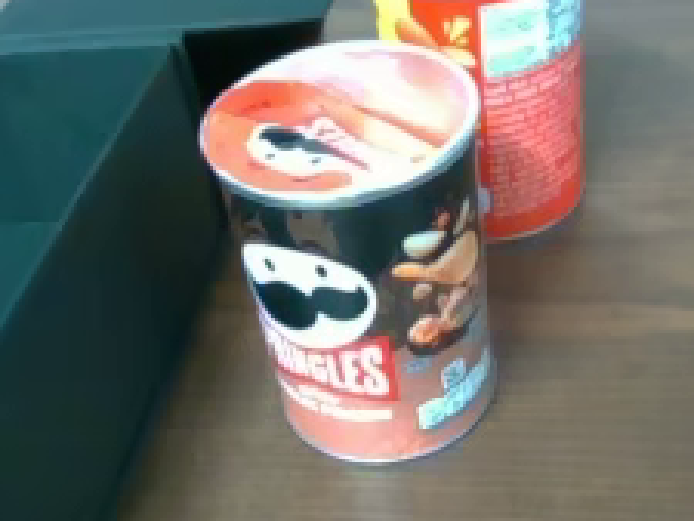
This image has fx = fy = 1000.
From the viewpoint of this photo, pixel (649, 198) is 36.5 cm away.
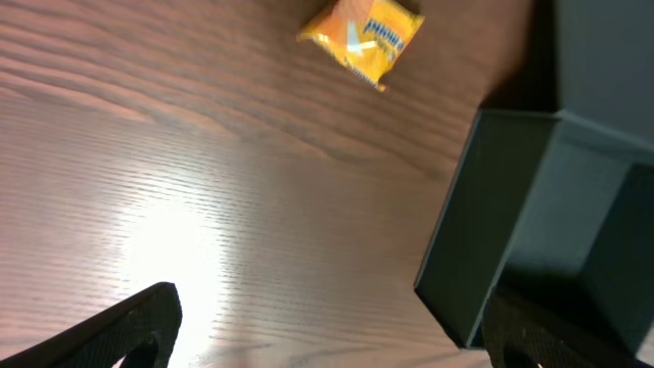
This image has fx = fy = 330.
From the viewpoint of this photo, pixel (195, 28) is 22.4 cm away.
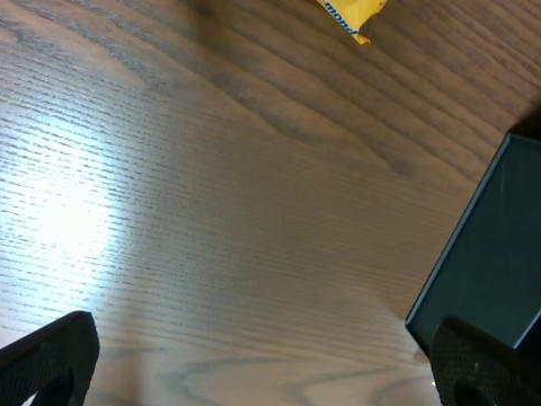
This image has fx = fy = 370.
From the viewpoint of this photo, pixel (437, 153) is 25.1 cm away.
